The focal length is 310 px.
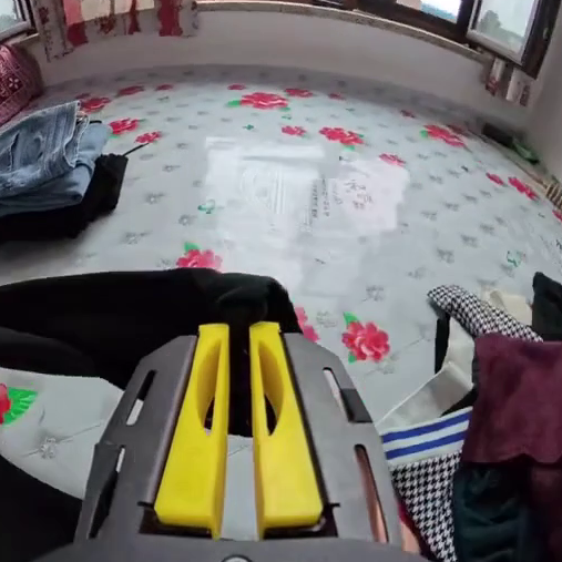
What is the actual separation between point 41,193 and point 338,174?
0.73m

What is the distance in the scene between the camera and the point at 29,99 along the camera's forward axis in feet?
4.16

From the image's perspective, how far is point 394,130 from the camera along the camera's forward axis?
1.16m

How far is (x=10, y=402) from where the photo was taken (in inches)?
13.51

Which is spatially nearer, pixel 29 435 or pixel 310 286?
pixel 29 435

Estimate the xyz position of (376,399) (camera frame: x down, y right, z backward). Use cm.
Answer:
(17.4, 15.1, -44.6)

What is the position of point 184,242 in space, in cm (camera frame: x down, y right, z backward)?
(-8.2, -19.2, -61.0)

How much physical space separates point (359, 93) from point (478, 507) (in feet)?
5.40

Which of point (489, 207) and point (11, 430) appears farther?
point (489, 207)

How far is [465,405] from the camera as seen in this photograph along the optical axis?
1.325 ft

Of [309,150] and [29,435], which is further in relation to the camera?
[309,150]

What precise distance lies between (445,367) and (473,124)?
65.68 inches

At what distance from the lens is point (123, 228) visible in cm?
62.2

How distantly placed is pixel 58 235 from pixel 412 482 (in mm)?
809

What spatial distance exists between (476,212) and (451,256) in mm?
290

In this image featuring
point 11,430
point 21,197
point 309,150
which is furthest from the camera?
point 309,150

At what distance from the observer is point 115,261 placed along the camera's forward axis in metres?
0.56

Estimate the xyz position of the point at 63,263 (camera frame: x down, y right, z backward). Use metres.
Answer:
(-0.052, -0.444, -0.543)

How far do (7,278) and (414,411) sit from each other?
0.82 metres

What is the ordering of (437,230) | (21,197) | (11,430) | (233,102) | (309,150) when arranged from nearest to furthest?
(11,430), (21,197), (437,230), (309,150), (233,102)

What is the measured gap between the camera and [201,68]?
139.9 cm

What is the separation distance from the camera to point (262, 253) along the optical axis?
61.3 centimetres

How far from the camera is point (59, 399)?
36.6 centimetres
